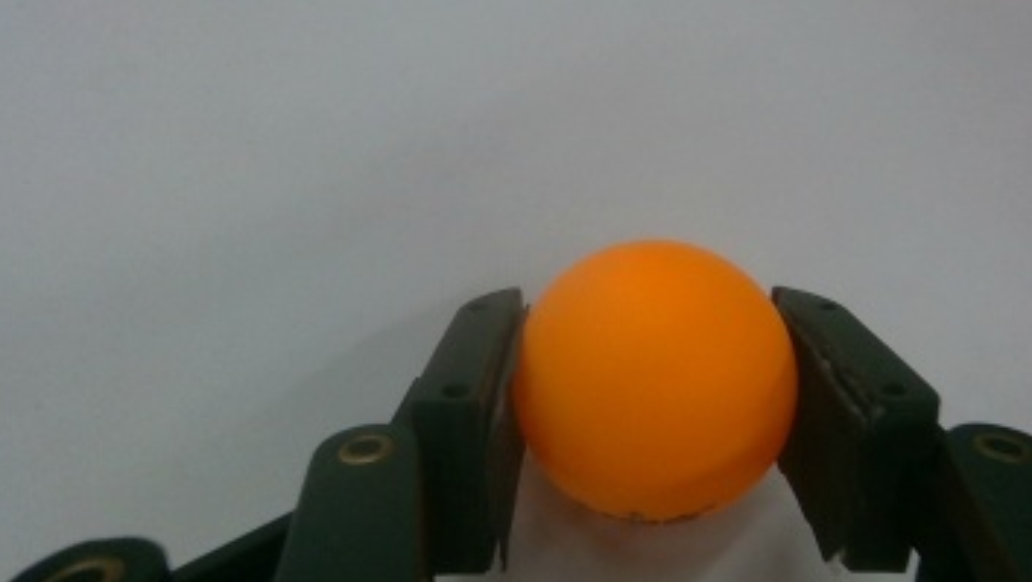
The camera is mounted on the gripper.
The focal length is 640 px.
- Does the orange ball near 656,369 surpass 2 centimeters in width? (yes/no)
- Yes
